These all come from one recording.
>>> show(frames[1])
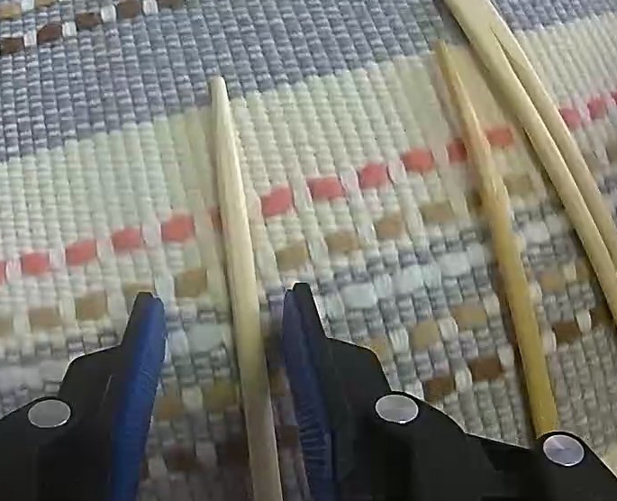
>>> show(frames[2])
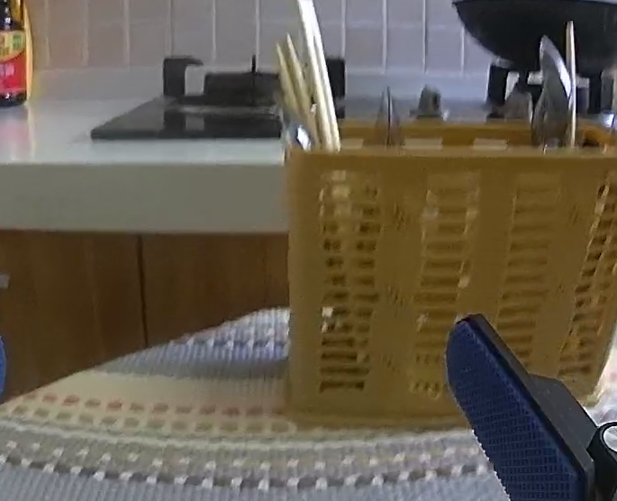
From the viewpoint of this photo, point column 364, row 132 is 292 mm away.
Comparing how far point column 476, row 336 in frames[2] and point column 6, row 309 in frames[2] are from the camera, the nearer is point column 476, row 336 in frames[2].
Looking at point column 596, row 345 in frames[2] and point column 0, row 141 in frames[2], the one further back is point column 0, row 141 in frames[2].
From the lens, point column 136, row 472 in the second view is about 240 mm away.
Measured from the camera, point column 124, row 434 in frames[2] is 265 mm away.
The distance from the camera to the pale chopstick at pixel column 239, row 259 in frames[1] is 134 mm.
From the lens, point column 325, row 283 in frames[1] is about 135 mm away.
